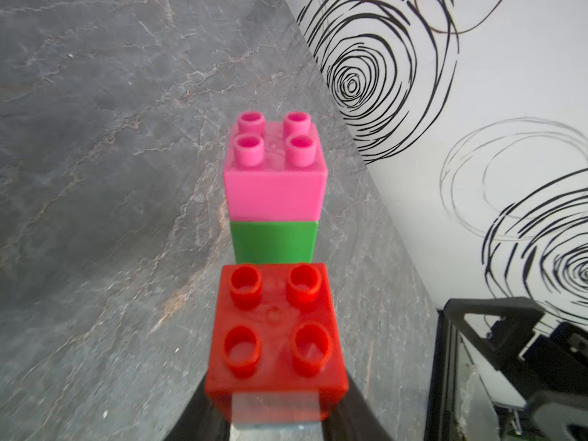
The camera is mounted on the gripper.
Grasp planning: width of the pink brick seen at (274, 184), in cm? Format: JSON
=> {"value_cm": 3.0}
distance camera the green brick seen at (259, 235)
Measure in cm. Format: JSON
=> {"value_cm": 8.8}
